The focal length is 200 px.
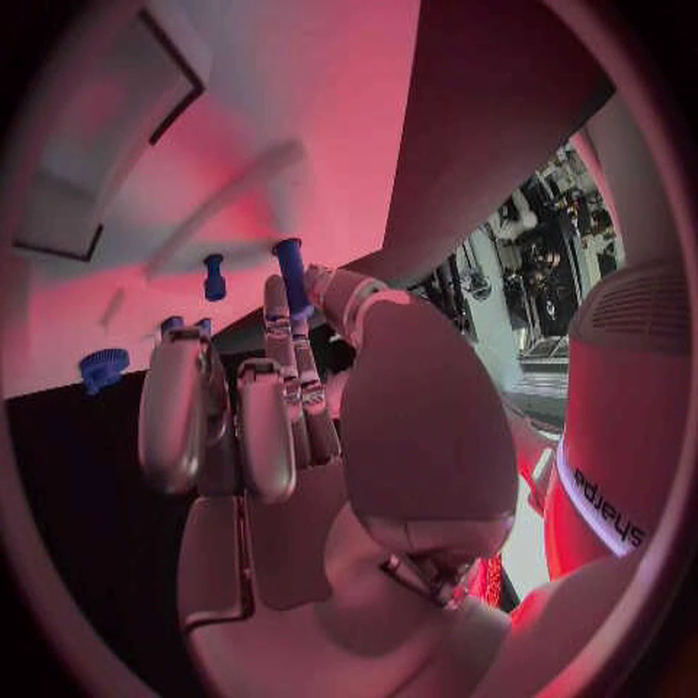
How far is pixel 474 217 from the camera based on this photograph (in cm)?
22.1

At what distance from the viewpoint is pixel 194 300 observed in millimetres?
130

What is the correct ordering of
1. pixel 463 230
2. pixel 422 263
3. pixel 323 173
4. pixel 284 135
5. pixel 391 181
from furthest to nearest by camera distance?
pixel 422 263 > pixel 463 230 > pixel 391 181 > pixel 323 173 > pixel 284 135

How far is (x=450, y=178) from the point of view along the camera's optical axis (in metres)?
0.129

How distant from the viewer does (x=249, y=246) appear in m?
0.109

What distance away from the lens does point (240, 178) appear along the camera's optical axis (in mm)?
66

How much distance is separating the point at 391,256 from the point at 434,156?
177 millimetres

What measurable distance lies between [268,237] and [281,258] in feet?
0.047

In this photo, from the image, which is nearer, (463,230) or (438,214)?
(438,214)

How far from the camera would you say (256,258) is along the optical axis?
12.6 cm

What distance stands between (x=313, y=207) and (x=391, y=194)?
0.064 meters

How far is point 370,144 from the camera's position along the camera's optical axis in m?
0.080

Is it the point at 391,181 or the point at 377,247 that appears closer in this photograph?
the point at 391,181

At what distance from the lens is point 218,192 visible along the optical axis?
67 millimetres

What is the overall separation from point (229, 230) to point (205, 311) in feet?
0.341

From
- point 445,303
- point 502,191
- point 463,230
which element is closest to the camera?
point 502,191

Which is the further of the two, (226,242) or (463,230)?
(463,230)

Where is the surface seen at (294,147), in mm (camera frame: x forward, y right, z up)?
(66, -22, 70)

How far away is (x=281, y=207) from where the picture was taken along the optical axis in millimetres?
94

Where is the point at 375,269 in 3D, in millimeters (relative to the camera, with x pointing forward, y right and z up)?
(308, 51, 103)

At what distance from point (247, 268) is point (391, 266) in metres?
0.260

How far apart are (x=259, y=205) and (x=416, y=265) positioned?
0.374m

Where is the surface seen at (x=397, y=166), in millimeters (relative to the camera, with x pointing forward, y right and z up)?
(102, 34, 93)
